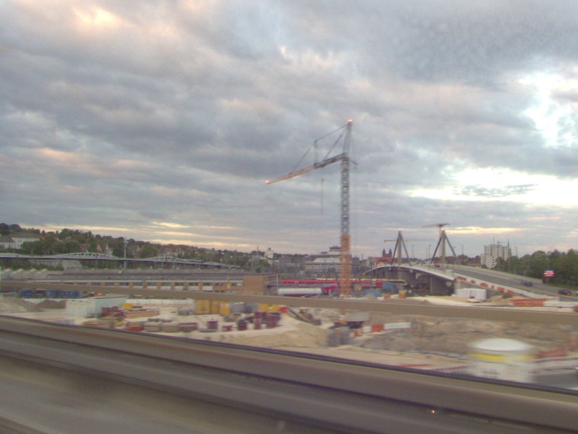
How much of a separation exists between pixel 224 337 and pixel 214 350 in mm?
3343

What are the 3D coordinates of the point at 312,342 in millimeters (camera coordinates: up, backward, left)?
(-15722, -63669, -3046)

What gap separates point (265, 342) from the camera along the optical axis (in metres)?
61.9

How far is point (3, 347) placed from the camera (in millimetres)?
5327

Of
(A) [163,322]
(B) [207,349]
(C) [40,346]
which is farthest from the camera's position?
(A) [163,322]

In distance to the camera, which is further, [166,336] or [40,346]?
[166,336]

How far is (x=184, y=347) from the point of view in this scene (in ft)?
198

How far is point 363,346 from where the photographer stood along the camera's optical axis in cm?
6069

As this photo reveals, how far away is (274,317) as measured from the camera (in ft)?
222

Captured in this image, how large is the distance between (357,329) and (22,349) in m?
76.1

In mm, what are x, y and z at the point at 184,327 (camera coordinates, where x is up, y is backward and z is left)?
(-14062, -66636, 13567)

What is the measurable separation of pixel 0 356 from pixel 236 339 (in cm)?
5723

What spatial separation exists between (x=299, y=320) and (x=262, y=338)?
17.4m

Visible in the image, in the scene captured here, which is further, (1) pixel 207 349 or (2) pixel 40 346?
(1) pixel 207 349

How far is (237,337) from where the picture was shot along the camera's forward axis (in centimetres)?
6159

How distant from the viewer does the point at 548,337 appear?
7371 cm

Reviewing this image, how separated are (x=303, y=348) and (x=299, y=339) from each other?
417 cm

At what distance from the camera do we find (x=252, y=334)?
206 ft

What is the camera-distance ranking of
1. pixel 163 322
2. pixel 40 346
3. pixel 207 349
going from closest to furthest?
pixel 40 346
pixel 207 349
pixel 163 322

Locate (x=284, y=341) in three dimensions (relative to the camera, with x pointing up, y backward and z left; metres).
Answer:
(-15.33, -62.89, 0.52)

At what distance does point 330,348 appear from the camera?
6062 cm

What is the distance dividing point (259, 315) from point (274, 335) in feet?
13.3

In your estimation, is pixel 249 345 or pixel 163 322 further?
pixel 163 322
